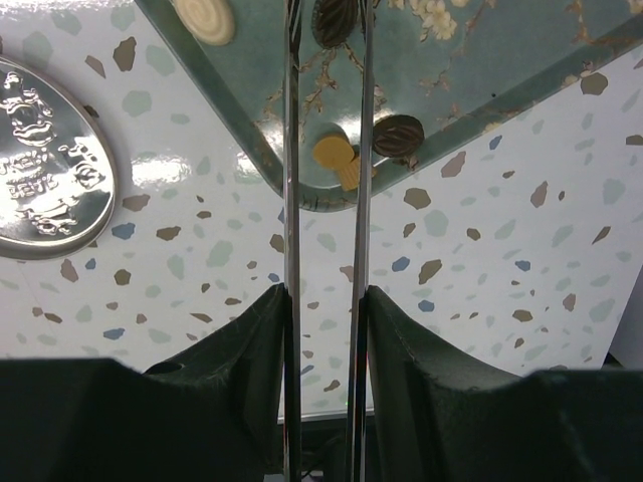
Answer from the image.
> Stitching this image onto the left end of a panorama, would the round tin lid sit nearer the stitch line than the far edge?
No.
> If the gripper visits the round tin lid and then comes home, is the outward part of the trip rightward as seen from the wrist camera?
No.
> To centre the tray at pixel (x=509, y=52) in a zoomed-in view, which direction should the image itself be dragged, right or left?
Left.
